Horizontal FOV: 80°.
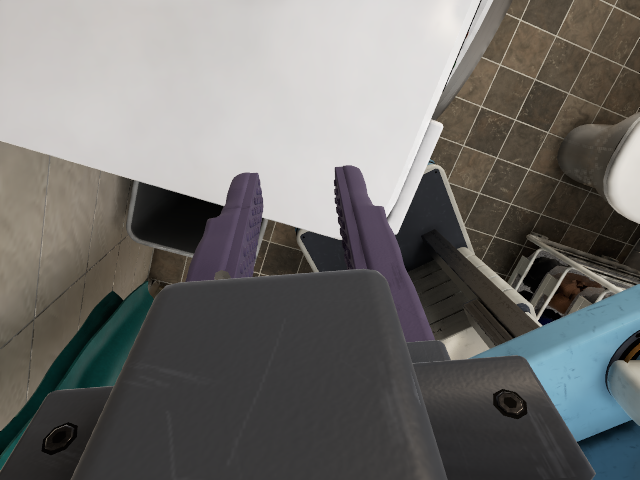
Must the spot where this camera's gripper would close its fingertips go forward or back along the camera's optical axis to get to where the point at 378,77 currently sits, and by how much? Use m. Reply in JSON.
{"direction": "forward", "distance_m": 0.148}

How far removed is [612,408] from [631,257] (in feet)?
5.15

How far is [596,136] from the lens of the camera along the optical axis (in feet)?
4.31

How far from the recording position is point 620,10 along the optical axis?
4.386 feet

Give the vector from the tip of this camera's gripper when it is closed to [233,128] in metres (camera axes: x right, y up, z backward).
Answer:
(-0.063, 0.071, -0.154)

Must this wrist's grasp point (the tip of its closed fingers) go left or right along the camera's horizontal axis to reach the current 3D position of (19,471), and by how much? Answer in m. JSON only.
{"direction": "left", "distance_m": 0.032}

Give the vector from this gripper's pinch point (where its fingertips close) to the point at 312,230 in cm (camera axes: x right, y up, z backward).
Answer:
(0.2, -1.4, -19.2)

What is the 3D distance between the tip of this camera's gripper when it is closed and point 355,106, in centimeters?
18.3

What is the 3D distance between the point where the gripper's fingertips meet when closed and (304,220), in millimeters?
188

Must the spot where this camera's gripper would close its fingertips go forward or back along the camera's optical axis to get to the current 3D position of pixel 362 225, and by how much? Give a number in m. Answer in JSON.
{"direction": "back", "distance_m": 0.047}

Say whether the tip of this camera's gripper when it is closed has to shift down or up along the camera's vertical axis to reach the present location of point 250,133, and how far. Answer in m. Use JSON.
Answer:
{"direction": "up", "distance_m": 0.067}

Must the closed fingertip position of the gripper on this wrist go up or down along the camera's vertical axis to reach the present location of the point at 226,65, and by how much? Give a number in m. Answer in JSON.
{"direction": "up", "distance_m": 0.116}

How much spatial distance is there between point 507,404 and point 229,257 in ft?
0.26

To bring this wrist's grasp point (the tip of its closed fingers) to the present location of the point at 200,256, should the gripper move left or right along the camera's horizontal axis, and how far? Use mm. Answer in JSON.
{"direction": "left", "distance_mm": 25}

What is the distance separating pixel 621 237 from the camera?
1669mm

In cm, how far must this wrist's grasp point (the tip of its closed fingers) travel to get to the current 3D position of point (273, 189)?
17.9

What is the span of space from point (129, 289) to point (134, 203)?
1.618 ft

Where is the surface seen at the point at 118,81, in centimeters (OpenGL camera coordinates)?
(-15.9, 12.5, -30.1)

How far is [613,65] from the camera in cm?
140.2

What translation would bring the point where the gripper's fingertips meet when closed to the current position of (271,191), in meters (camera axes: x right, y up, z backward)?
(-0.034, 0.020, -0.176)
